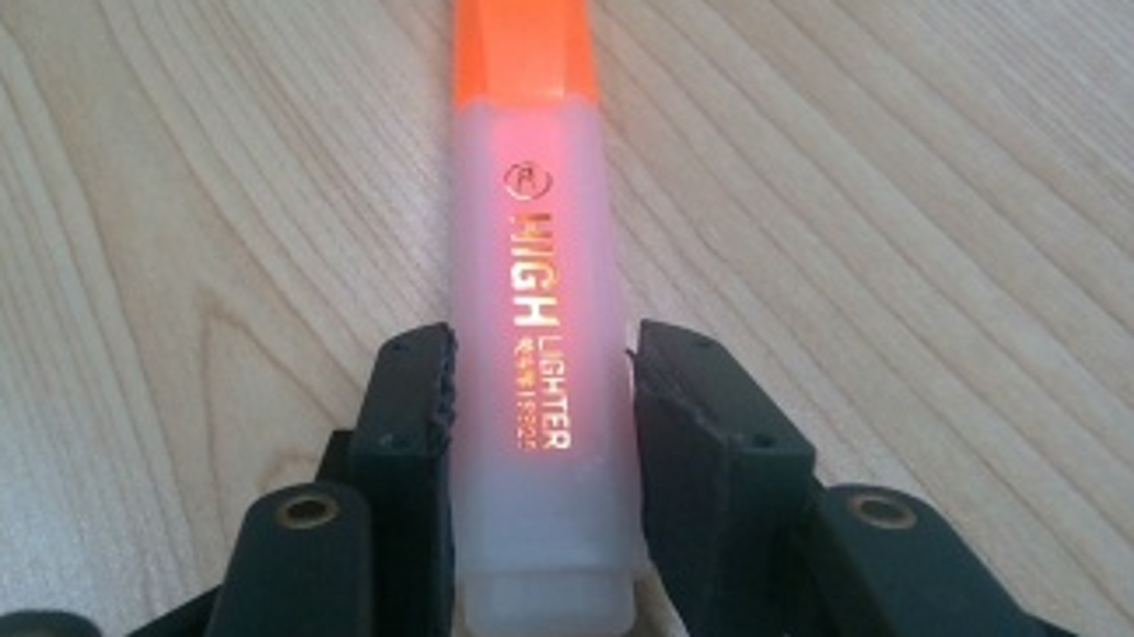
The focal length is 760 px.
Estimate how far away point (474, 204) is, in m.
0.098
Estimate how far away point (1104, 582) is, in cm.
10.2
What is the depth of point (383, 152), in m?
0.136
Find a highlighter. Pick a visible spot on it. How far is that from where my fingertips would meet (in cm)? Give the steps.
Where the fingertips would meet: at (538, 386), depth: about 11.2 cm
Highlighter: at (544, 460), depth: about 8.4 cm
Forward = object depth - fingertip depth = 8.4 - 11.2 = -2.8 cm
Right of the fingertips: about -0.2 cm
Down from the fingertips: about 0.6 cm
Straight-line distance = sqrt(forward^2 + right^2 + down^2) = sqrt((-2.8)^2 + (-0.2)^2 + 0.6^2) = 2.9 cm
